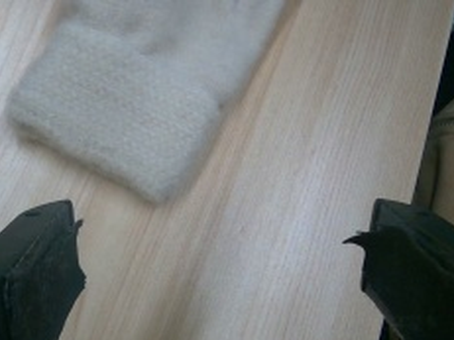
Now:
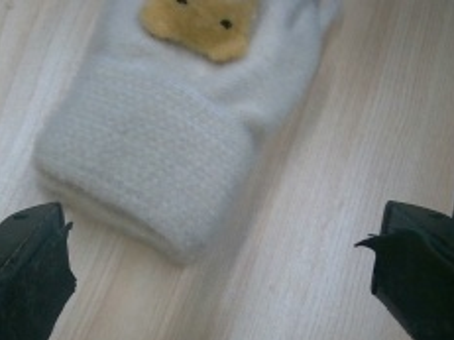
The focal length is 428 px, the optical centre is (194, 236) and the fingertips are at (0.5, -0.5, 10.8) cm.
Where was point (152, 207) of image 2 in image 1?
[127, 163]
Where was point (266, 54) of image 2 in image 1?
out of view
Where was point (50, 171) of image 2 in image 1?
[23, 123]
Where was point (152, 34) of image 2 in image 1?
out of view
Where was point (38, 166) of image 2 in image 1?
[11, 115]
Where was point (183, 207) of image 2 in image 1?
[158, 164]
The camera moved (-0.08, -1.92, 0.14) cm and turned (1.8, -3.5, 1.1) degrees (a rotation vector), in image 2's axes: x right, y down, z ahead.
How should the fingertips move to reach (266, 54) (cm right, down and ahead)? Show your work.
In image 1: out of view, so can't triangulate
Depth: about 16.3 cm
Right of the camera = (x - centre x) * depth / focal length = (266 - 194) * 16.3 / 428 = 2.7 cm
Down from the camera = (y - centre y) * depth / focal length = (54 - 236) * 16.3 / 428 = -6.9 cm
Offset = (right, down, depth) - fingertips = (2.7, -6.9, 16.3) - (0.5, -0.5, 10.8) = (2.2, -6.4, 5.5) cm
Is that point where the fingertips would close? no
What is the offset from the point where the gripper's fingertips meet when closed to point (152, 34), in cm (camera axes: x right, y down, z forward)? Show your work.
In image 1: out of view, so can't triangulate
Depth: about 15.6 cm
Right of the camera = (x - centre x) * depth / focal length = (152 - 194) * 15.6 / 428 = -1.5 cm
Down from the camera = (y - centre y) * depth / focal length = (34 - 236) * 15.6 / 428 = -7.4 cm
Offset = (right, down, depth) - fingertips = (-1.5, -7.4, 15.6) - (0.5, -0.5, 10.8) = (-2.0, -6.9, 4.8) cm
Is that point where the fingertips would close? no
